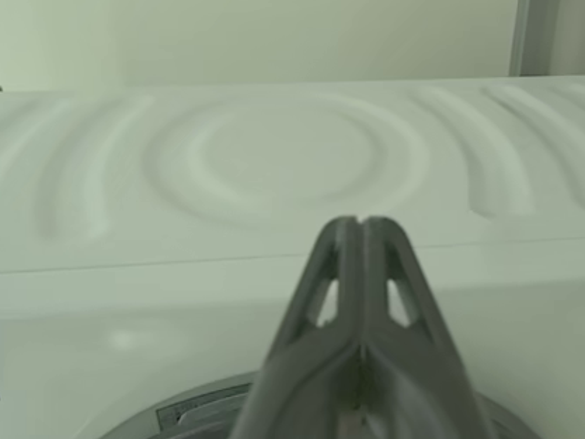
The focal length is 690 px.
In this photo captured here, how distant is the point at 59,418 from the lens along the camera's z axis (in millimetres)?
513

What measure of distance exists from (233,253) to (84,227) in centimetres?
12.7

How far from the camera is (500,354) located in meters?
0.54

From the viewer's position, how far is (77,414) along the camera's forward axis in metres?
0.51

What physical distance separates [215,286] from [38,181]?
241 millimetres

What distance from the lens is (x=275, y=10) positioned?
1.07 m

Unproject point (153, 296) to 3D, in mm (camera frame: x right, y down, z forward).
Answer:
(-97, 54, 484)

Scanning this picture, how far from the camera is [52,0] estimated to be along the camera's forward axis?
103.4 centimetres

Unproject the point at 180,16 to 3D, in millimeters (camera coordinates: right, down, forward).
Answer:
(-170, -309, 1059)

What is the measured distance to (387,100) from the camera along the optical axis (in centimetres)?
85.9

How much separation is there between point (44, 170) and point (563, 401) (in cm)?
51.5

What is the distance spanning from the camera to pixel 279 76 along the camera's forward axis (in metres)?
1.11

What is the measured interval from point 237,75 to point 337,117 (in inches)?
13.83

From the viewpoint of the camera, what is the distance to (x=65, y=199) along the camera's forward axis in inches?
23.98

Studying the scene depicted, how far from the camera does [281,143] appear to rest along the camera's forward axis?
2.403 ft

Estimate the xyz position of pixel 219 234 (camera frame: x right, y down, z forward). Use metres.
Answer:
(-0.058, 0.012, 0.551)

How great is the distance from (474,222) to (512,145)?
7.40 inches

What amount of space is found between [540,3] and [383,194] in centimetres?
79.6
